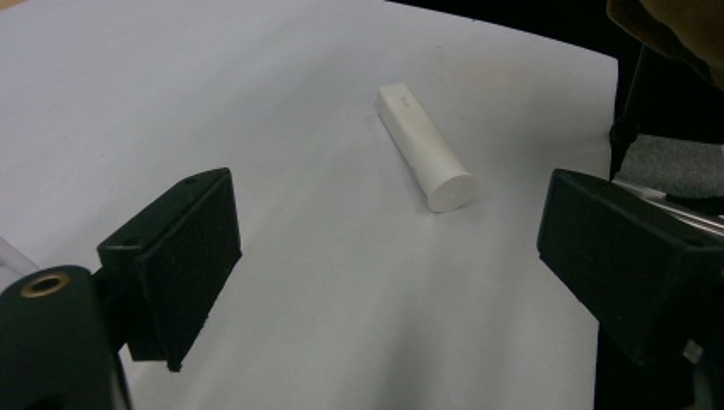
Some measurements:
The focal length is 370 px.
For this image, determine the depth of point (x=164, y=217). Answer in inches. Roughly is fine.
The camera is 3 in from point (x=164, y=217).

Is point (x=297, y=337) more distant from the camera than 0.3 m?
no

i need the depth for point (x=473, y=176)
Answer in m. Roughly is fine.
I'd estimate 0.18 m.

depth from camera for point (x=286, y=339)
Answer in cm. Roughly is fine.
Around 15 cm.

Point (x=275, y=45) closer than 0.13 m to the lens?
no

